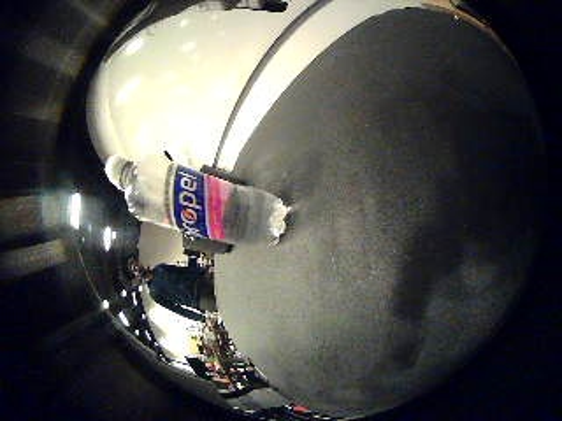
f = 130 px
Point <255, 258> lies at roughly 8 in from the camera.
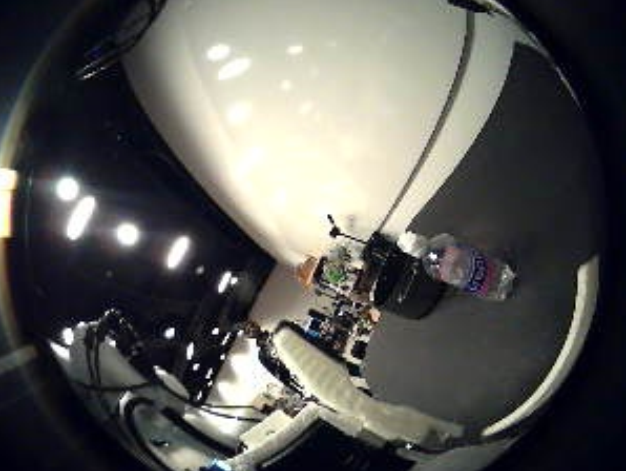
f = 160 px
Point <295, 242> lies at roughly 109 in from the camera.
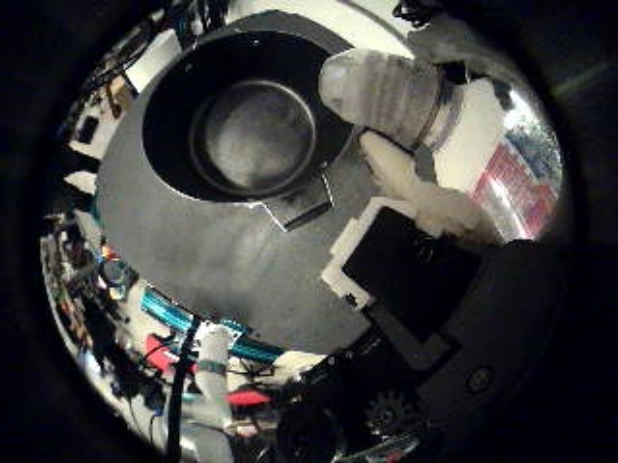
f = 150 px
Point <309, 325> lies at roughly 14 in from the camera.
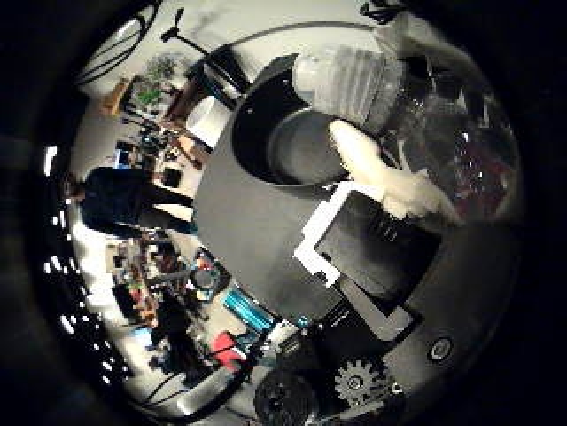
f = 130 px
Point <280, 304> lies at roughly 12 in from the camera.
